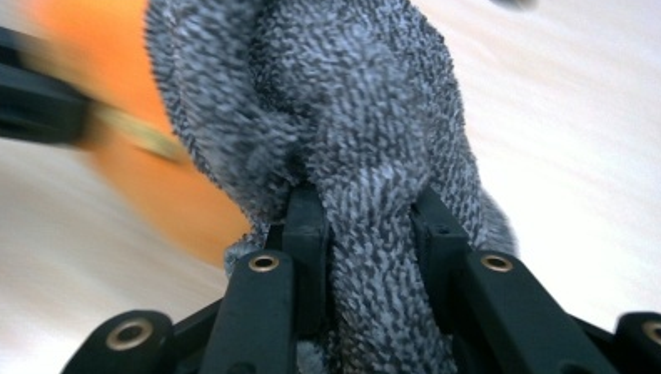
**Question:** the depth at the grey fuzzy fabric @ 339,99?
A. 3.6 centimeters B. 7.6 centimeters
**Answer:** B

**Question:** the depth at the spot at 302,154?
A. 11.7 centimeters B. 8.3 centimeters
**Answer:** B

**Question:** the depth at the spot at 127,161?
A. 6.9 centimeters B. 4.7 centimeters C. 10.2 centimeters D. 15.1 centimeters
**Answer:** C

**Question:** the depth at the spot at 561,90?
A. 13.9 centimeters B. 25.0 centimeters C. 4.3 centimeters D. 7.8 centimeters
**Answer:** B

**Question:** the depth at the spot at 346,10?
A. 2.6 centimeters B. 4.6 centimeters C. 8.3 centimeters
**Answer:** C

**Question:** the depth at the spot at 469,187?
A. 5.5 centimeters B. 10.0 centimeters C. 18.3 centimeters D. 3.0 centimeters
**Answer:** B

